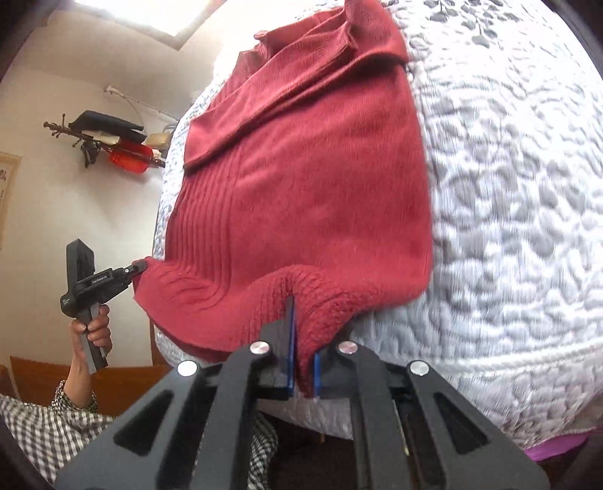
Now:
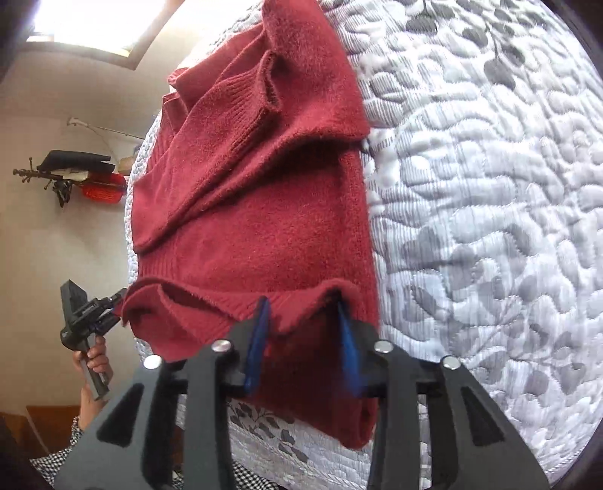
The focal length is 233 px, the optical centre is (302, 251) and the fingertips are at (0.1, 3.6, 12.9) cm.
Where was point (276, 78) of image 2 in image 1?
[353, 34]
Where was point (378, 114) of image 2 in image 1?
[414, 55]
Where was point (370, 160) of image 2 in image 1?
[409, 74]
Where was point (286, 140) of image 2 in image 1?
[360, 60]
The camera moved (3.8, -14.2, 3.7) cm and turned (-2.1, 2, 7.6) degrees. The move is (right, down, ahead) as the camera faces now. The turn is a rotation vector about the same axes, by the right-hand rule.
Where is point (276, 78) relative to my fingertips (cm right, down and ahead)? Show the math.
In image 1: (353, 34)
Lens distortion: too large to triangulate
Estimated depth ~ 13.6 cm
Right of the camera ~ -1.9 cm
Down from the camera ~ -12.7 cm
Offset = (right, down, depth) - fingertips = (-1.9, -12.7, 13.6) - (0.1, 3.6, 12.9) = (-2.0, -16.3, 0.7) cm
Between the fingers? no
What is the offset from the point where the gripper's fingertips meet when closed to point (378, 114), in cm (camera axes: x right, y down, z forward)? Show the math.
In image 1: (414, 55)
Lens distortion: too large to triangulate
Estimated depth ~ 11.1 cm
Right of the camera ~ 4.4 cm
Down from the camera ~ -7.8 cm
Offset = (right, down, depth) - fingertips = (4.4, -7.8, 11.1) - (0.1, 3.6, 12.9) = (4.3, -11.4, -1.8) cm
Between the fingers? no
